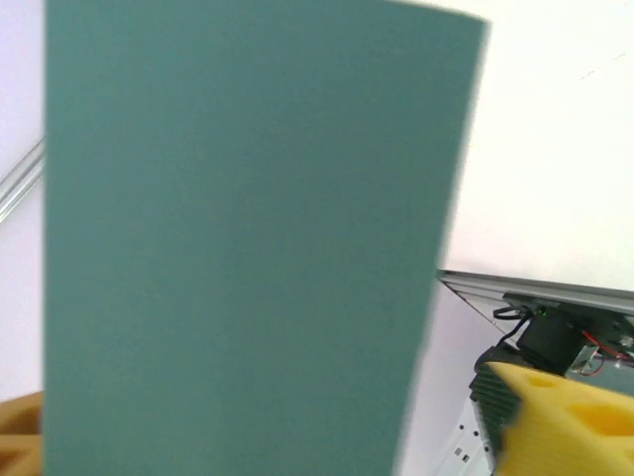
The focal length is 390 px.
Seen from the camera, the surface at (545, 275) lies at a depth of 43.6 centimeters.
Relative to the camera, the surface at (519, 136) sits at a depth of 26.9 centimeters.
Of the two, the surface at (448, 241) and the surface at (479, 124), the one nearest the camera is the surface at (479, 124).
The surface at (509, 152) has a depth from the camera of 29.2 centimeters.
